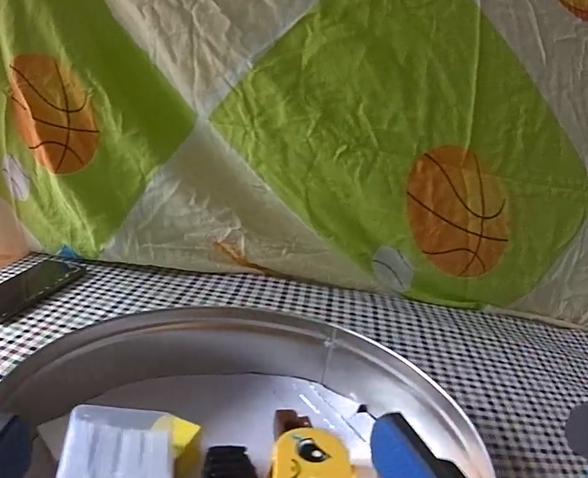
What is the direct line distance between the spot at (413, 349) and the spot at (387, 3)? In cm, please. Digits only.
38.2
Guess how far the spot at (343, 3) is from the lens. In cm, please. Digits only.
40.8
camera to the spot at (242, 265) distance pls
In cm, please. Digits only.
52.0
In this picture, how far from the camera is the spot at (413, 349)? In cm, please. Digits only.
41.0
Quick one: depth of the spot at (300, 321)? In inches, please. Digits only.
11.5
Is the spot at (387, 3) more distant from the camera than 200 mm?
yes
